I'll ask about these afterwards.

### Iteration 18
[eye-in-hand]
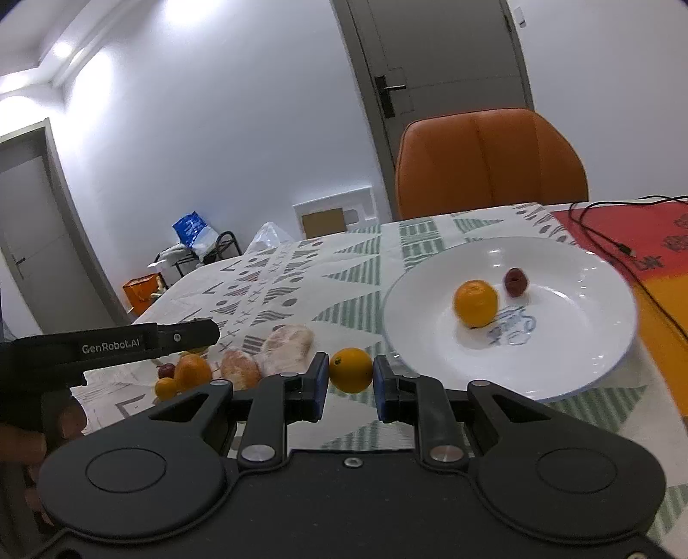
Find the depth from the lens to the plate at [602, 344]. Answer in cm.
Relative to the camera, the plate at [602, 344] sits at a depth of 17.0 cm.
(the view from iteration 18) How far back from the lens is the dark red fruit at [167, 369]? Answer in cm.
The photo places the dark red fruit at [167, 369] at a depth of 29.2 cm.
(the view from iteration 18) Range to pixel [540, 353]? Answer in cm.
The range from the camera to pixel [540, 353] is 20.6 cm.

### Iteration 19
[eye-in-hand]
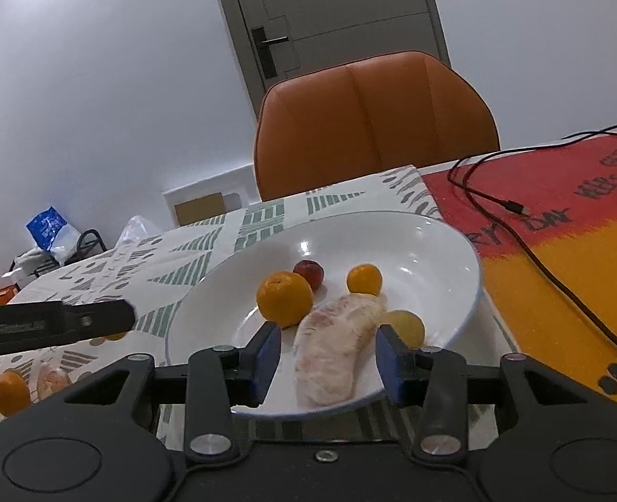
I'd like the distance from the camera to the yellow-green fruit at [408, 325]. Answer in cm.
In this image, the depth of the yellow-green fruit at [408, 325] is roughly 20.8 cm.
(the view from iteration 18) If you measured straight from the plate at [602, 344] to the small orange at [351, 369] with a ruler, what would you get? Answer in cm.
Going straight from the plate at [602, 344] to the small orange at [351, 369] covers 17.9 cm.
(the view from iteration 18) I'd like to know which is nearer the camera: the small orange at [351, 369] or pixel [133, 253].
Depth-wise, of the small orange at [351, 369] and pixel [133, 253], the nearer is the small orange at [351, 369].
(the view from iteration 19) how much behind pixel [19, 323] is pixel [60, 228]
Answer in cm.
Pixel [60, 228] is more remote from the camera than pixel [19, 323] by 166.3 cm.
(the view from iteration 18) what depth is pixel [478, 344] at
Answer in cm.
Pixel [478, 344] is at a depth of 23.7 cm.
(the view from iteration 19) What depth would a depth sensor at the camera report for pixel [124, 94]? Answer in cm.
The range from the camera to pixel [124, 94] is 158.1 cm.
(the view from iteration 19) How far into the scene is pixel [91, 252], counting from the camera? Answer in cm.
The estimated depth of pixel [91, 252] from the camera is 184.2 cm.
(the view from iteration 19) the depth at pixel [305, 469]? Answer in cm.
In camera coordinates, pixel [305, 469] has a depth of 5.3 cm.
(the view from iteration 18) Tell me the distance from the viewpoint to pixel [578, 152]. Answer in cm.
Pixel [578, 152] appears at a camera distance of 101.5 cm.
